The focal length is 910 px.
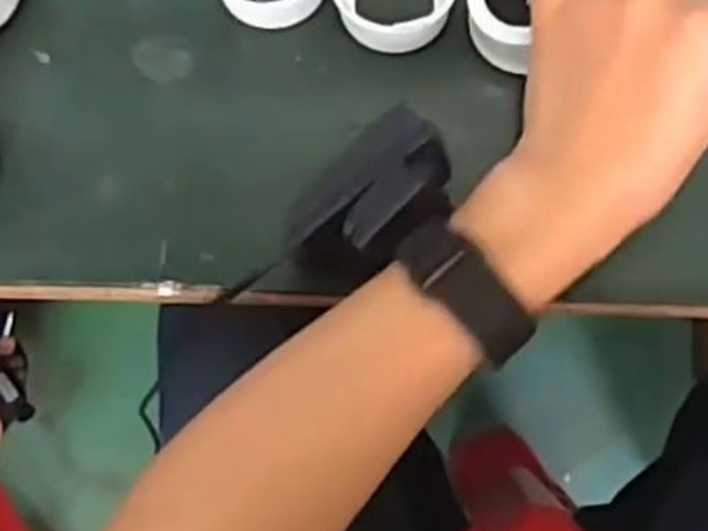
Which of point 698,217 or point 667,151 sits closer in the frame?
point 667,151

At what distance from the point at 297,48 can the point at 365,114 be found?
0.04m

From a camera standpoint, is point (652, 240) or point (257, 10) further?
point (257, 10)

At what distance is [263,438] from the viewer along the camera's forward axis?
29.9cm

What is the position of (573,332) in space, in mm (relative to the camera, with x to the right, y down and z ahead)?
(263, 80, 1083)

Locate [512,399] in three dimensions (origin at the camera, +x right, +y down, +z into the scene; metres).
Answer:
(0.189, 0.160, 1.083)

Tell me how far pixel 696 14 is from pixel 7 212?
0.951 feet

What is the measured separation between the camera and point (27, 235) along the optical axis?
1.310 ft

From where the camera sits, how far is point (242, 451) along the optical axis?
0.29m

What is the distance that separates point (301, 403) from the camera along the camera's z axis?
30.6 cm

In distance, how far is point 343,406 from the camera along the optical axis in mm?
310

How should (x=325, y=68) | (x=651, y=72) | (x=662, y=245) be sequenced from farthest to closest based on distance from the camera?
(x=325, y=68) > (x=662, y=245) > (x=651, y=72)

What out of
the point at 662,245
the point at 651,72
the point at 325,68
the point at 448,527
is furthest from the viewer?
the point at 448,527

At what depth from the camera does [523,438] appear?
107.9cm

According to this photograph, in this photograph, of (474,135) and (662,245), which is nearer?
(662,245)

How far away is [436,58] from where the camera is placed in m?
0.40

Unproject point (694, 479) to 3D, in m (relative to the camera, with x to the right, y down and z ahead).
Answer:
(0.221, 0.139, 0.585)

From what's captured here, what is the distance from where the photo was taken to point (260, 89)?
1.295ft

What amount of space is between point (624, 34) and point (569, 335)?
81.2 centimetres

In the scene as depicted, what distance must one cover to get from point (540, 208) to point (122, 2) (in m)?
0.22

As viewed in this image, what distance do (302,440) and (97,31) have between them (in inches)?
8.53

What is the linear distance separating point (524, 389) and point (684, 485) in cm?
49.3

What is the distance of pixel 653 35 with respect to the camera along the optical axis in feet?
1.00
